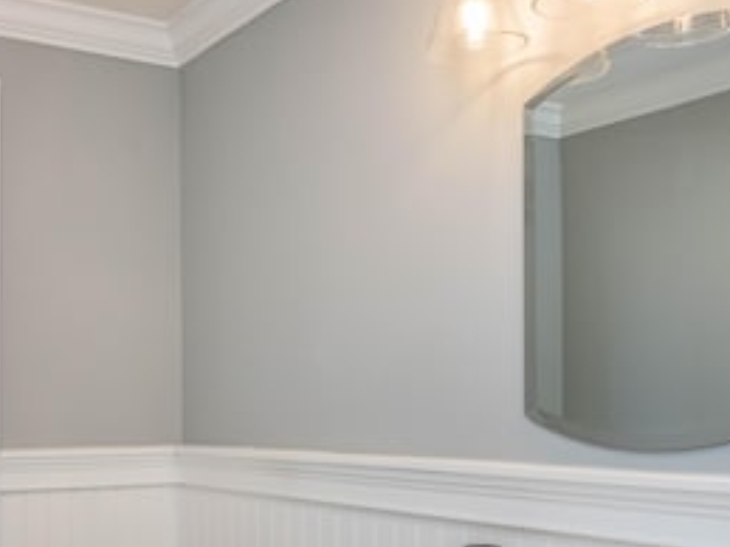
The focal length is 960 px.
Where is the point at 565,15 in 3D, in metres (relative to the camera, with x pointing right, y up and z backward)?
(0.31, 0.40, -1.68)

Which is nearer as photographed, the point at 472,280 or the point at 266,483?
the point at 472,280

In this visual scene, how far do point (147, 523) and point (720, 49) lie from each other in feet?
6.03

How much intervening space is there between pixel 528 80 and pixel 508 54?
7 centimetres

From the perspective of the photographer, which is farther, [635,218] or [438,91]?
[438,91]

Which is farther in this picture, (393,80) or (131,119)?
(131,119)

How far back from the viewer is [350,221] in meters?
2.10

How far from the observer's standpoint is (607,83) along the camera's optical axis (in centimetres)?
161

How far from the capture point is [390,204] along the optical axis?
1998 mm

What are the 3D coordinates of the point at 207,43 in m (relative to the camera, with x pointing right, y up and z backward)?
(-0.43, 0.61, -2.67)

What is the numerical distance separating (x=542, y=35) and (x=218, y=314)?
118 centimetres

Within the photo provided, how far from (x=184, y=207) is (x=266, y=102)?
1.57 feet

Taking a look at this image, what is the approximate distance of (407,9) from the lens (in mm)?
2017

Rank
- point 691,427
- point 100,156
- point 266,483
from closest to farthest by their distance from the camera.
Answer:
1. point 691,427
2. point 266,483
3. point 100,156

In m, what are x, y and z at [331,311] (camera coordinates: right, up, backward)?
(-0.08, -0.09, -2.13)

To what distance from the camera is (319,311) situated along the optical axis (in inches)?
85.3

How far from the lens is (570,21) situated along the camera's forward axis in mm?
1673

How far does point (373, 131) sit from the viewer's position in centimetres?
206

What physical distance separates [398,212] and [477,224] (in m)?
0.22

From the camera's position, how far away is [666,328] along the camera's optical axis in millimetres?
1495

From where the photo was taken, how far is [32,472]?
7.88 feet

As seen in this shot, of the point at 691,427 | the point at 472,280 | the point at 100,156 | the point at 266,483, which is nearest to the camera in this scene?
the point at 691,427

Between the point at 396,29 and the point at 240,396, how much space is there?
0.96 m
